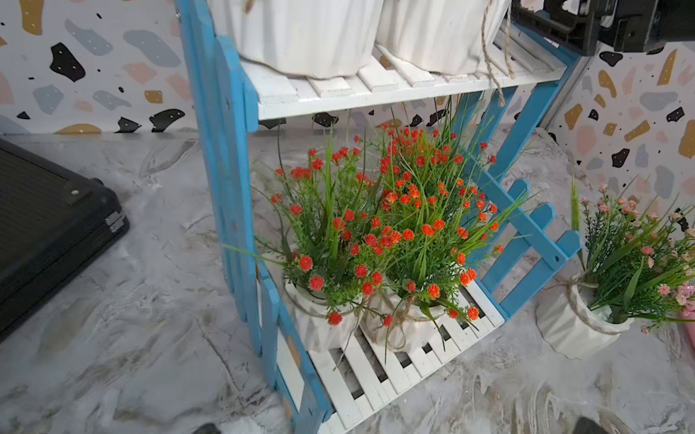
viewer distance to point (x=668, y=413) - 37.7 cm.
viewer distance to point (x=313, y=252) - 27.5 cm.
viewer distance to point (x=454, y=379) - 37.4 cm.
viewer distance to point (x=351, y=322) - 33.6 cm.
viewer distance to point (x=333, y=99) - 18.2 cm.
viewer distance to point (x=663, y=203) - 59.7 cm.
